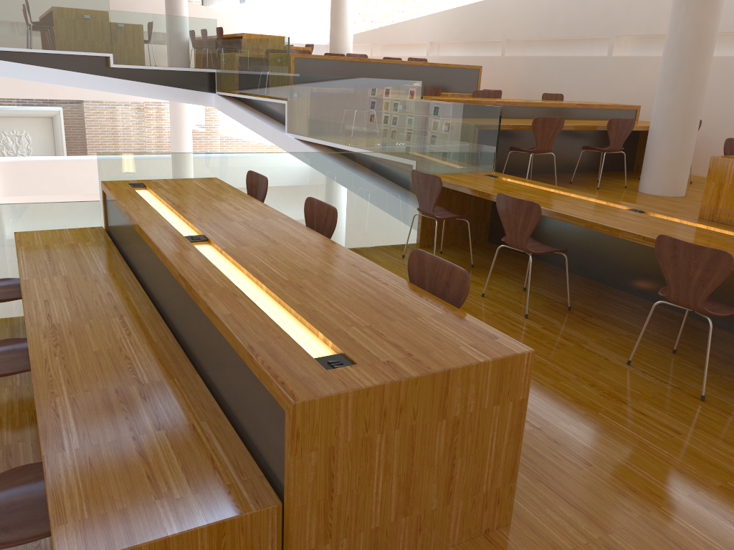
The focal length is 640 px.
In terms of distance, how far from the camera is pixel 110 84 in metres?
9.70

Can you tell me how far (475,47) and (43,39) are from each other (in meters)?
7.00

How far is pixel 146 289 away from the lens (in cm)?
311

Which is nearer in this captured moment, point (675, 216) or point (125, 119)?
point (675, 216)

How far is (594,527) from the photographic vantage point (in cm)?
203

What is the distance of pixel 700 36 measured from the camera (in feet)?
18.6

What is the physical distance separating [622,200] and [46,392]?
16.8 feet

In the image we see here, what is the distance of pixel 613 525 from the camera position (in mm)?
2046

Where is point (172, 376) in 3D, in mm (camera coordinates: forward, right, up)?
(2249, -688, -359)

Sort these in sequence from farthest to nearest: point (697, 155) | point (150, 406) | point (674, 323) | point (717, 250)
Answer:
point (697, 155) → point (674, 323) → point (717, 250) → point (150, 406)

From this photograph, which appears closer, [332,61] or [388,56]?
[332,61]

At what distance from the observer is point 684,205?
5.66 meters

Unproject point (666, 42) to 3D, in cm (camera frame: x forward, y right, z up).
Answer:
(589, 278, 216)

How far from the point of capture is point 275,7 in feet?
49.9

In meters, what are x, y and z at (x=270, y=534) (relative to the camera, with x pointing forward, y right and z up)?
(1.63, -0.25, -0.67)

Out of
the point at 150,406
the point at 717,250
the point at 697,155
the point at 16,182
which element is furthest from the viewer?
the point at 16,182

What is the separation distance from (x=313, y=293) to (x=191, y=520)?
2.96ft

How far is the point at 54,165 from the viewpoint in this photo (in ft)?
44.7

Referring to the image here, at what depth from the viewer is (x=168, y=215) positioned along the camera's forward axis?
3353mm

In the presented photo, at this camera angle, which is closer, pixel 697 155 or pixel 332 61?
pixel 697 155

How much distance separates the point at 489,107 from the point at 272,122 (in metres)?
4.48

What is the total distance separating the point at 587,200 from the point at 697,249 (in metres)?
1.52

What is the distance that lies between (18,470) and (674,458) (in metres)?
2.33
